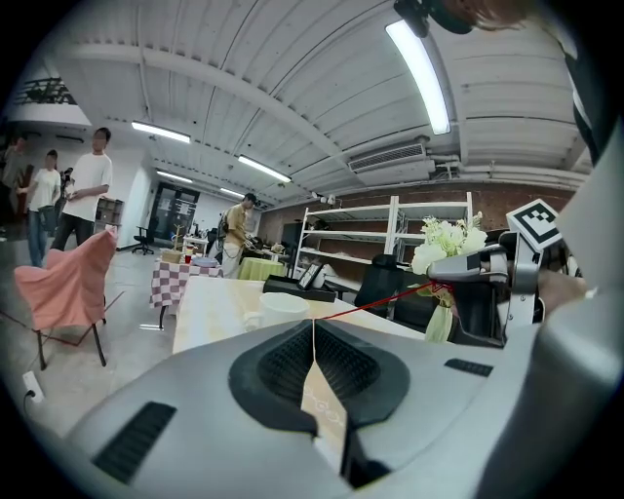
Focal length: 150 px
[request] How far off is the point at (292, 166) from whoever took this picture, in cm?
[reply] approximately 315.3 centimeters
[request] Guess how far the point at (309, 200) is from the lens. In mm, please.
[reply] approximately 4246 millimeters
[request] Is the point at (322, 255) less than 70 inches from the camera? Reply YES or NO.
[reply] NO
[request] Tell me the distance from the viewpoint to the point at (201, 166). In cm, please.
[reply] approximately 336.4 centimeters
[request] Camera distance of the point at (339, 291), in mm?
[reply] approximately 1656 millimeters
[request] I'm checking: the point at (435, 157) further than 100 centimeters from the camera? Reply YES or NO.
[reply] YES
